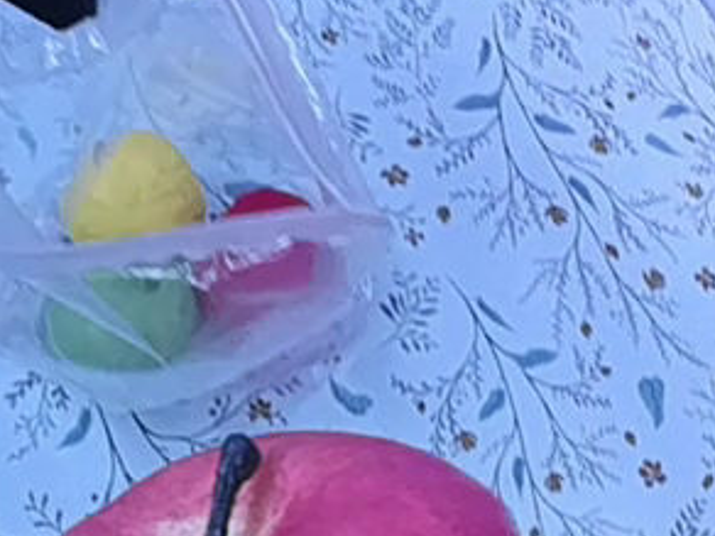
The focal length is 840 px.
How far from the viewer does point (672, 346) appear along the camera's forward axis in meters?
0.482

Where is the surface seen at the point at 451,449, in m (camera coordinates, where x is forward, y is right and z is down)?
(0.433, 0.051, 0.095)

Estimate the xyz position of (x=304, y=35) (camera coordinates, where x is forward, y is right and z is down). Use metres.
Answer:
(0.574, -0.035, -0.164)

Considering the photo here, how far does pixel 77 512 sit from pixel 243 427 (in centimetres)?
9.7

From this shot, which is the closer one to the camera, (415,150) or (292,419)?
(292,419)

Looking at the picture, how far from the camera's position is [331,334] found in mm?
458

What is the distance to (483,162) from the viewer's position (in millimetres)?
534

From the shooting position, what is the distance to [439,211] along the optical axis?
50.9 cm

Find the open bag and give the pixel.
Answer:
(101, 199)

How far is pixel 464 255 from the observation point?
494mm

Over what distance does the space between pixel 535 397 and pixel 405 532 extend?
386 mm

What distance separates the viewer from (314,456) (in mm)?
95

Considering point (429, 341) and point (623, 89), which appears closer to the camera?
point (429, 341)

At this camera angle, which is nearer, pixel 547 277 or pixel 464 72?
pixel 547 277

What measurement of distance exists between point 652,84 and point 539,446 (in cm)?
30.7

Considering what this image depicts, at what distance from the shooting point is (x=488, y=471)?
0.428 m

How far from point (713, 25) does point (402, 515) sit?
678mm

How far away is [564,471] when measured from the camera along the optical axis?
0.433m
